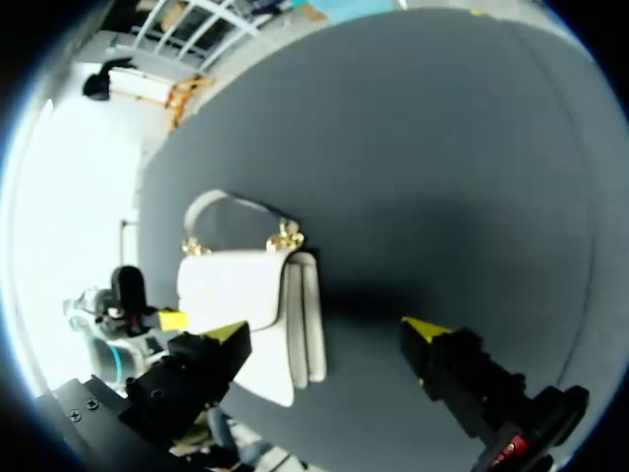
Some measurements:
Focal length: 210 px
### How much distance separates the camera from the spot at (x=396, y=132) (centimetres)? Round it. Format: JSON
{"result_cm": 15}

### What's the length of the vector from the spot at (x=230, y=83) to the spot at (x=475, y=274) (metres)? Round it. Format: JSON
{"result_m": 0.48}

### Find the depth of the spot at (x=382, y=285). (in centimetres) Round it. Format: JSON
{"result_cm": 16}

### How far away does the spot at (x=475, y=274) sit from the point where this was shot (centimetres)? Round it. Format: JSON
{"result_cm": 12}

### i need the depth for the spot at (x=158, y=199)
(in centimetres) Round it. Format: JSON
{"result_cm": 45}

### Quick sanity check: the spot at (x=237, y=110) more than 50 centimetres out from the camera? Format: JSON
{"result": false}

